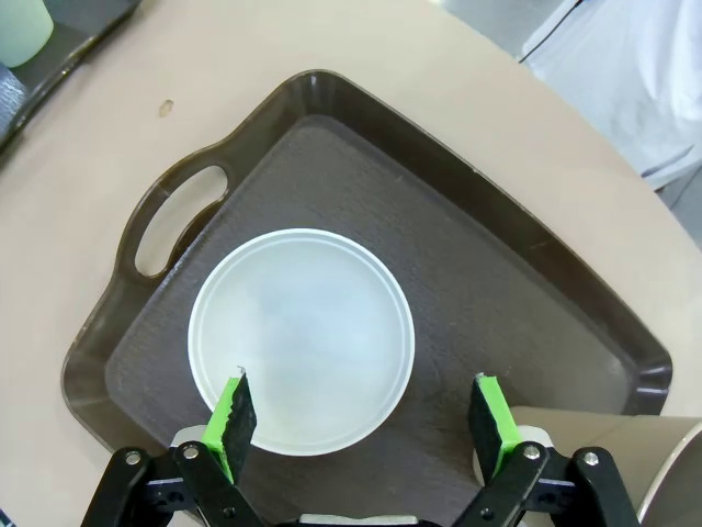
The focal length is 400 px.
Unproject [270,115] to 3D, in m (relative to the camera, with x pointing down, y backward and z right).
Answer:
(-0.106, -0.247, -0.055)

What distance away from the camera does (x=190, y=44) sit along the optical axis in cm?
27.2

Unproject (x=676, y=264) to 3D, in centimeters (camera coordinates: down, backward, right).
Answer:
(-1.1, -30.2, 32.3)

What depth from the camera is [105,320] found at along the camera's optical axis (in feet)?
0.706

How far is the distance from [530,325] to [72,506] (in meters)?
0.366

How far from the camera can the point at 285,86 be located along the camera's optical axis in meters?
0.244

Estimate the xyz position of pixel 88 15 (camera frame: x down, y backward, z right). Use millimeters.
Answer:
(-249, -261, -254)

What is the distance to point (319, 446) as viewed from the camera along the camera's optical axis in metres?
0.184

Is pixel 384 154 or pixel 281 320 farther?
pixel 384 154

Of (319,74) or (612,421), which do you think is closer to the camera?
(612,421)

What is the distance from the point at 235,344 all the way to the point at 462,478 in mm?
175

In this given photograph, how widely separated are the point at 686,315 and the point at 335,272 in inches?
14.00

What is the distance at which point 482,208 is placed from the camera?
0.863 ft

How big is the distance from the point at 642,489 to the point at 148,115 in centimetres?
35.8

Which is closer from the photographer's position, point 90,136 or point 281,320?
point 281,320

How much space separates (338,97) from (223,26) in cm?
13.3

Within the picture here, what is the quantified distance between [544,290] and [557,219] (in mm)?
62

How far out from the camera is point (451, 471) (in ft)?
0.789

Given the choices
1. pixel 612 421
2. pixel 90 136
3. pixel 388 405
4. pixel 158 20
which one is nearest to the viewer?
pixel 612 421

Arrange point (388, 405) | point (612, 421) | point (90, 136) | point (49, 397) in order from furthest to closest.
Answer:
point (90, 136), point (49, 397), point (388, 405), point (612, 421)

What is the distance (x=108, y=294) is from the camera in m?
0.210

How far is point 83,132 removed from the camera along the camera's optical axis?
24.9 centimetres

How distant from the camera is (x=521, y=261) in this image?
27.2 cm
